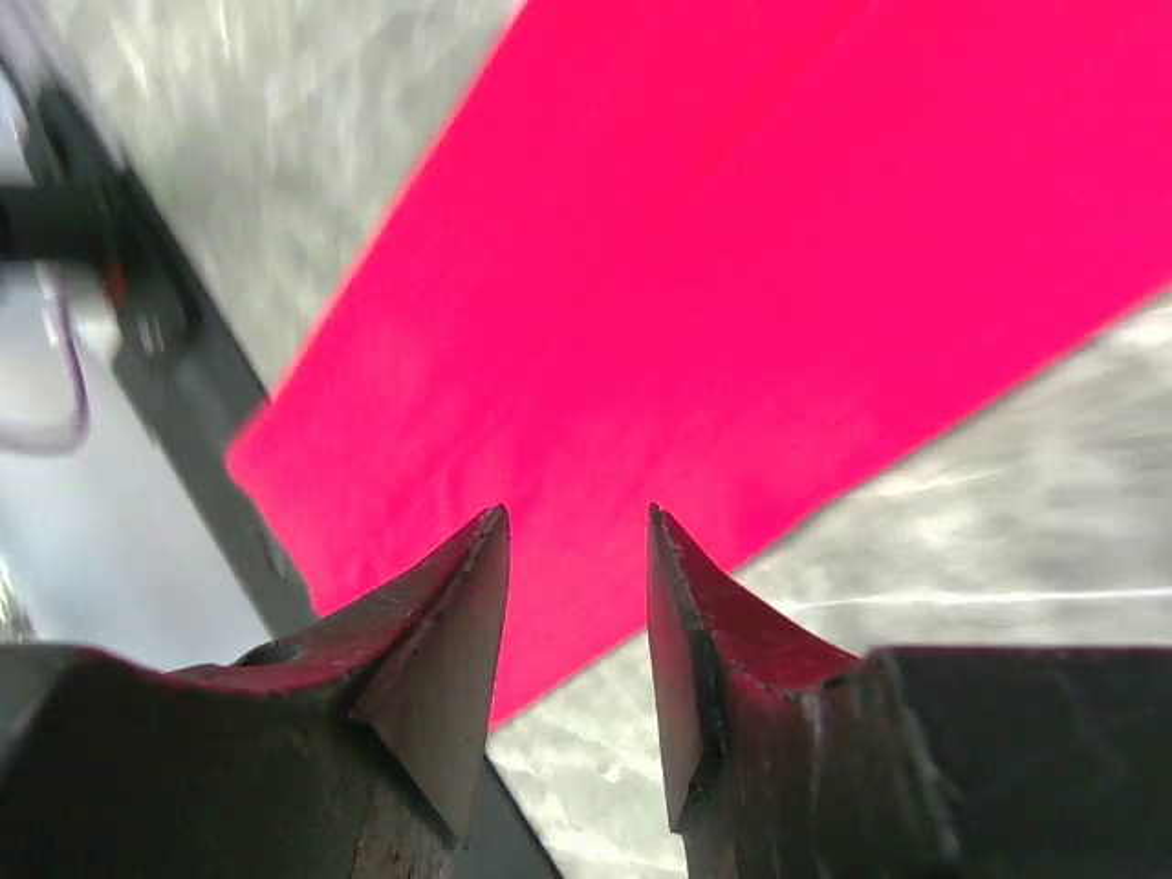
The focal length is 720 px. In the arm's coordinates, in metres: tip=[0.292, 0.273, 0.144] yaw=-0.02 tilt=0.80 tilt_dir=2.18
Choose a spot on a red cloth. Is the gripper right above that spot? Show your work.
Red cloth: at (575, 343)
Where the gripper would land: (776, 411)
Error right in the picture ≈ -0.086 m
Error up in the picture ≈ 0.017 m
Picture right, in the arm's axes = (cos(yaw), sin(yaw)) = (cos(-0.02), sin(-0.02)) = (1.000, -0.020)
Picture up, in the arm's axes = (-sin(yaw), cos(yaw)) = (0.020, 1.000)
Move = error right * picture right + error up * picture up = -0.086 * (1.000, -0.020) + 0.017 * (0.020, 1.000) = (-0.086, 0.019) m
New position = tip + move = (0.292, 0.273) + (-0.086, 0.019) = (0.206, 0.292) m
Length of the move = sqrt((-0.086)^2 + 0.019^2) = 0.088 m
Lined up (within 0.02 m)? 0.088 >= 0.02, so no
